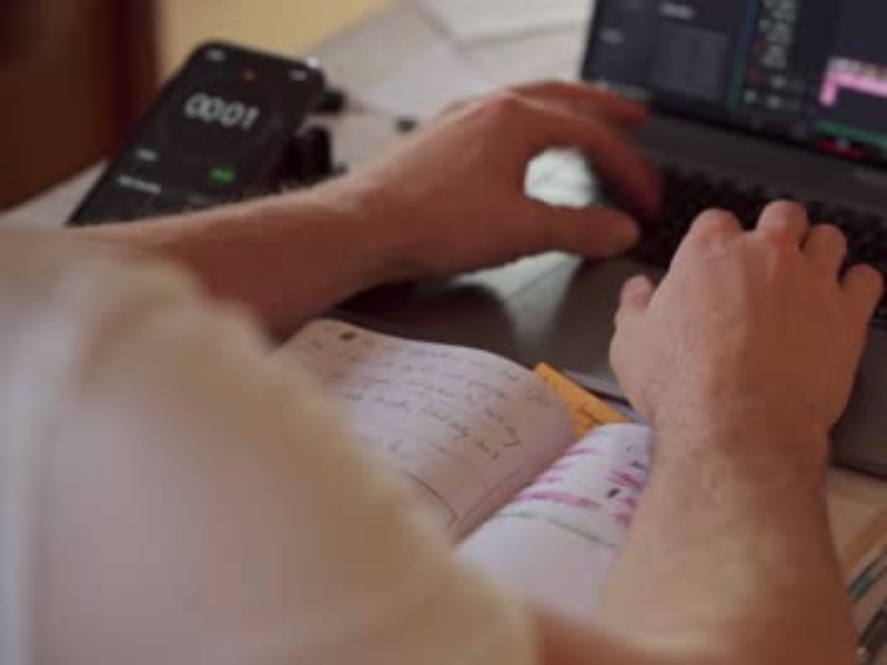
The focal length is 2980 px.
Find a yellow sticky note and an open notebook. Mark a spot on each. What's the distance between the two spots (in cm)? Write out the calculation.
Yellow sticky note: at (578, 401), depth ~ 126.8 cm
Open notebook: at (517, 462), depth ~ 121.1 cm
Gap across the image ~ 3.4 cm
Depth gap = 126.8 - 121.1 = 5.7 cm
Total distance = sqrt(gap across the image**2 + depth gap**2) = sqrt(3.4**2 + 5.7**2) = 6.6 cm
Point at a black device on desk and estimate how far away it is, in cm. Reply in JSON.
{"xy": [210, 137], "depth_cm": 147.4}
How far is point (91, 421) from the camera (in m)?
0.855
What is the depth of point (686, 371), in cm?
119.4
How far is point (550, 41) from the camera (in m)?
1.715
